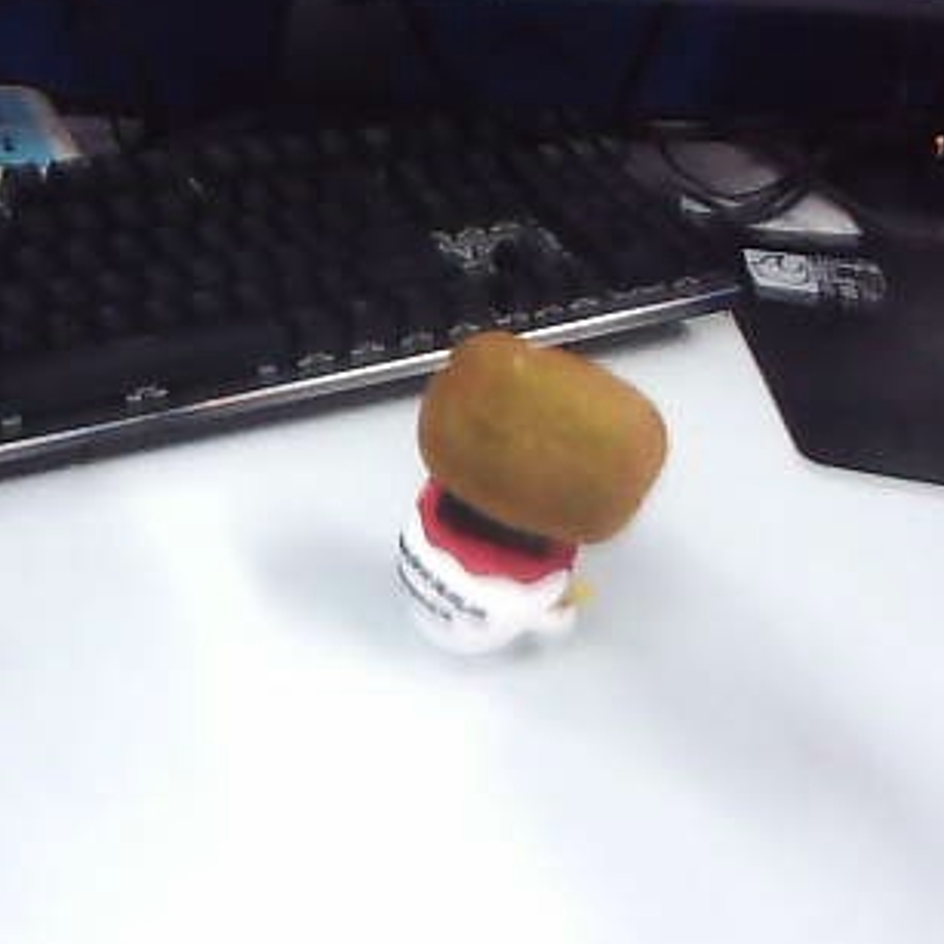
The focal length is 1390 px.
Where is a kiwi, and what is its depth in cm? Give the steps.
Position in the image: (545, 438)
Opposite edges: (432, 384), (647, 492)
Span in the image = √((647 - 432)² + (492 - 384)²) = 241 px
Actual span ≈ 6.8 cm
Depth = focal length × actual span / span in the image = 1390 × 6.8 / 241 = 39.2 cm
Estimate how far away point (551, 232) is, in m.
0.607
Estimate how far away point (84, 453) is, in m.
0.484
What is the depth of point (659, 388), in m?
0.603
